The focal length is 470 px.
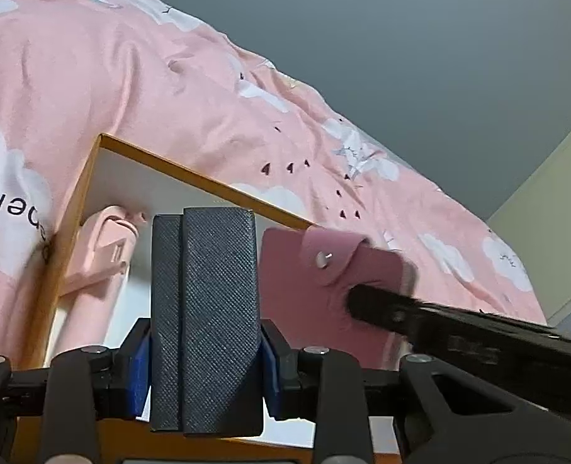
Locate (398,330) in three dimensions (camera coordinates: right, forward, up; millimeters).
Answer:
(50, 197, -42)

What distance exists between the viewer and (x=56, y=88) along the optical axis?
375 mm

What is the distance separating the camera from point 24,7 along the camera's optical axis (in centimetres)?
38.5

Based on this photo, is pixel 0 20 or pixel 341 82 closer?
pixel 0 20

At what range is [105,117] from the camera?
41.8cm

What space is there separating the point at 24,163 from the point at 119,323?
153 mm

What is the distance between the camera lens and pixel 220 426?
4.77 inches

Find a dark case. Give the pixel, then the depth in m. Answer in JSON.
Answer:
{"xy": [206, 315], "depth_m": 0.131}

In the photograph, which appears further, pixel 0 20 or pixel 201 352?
pixel 0 20

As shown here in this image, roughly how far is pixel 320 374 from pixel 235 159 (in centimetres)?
42.6

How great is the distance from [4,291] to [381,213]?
2.171 ft

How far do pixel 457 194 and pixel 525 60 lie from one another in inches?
33.52

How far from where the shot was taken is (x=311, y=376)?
0.11 meters

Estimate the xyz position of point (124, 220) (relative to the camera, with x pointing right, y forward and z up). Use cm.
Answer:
(-12.7, 35.5, 0.9)

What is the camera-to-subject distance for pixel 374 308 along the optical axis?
211 mm

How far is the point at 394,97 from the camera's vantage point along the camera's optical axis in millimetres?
2181

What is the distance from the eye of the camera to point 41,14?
393 mm

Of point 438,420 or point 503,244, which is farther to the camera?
point 503,244
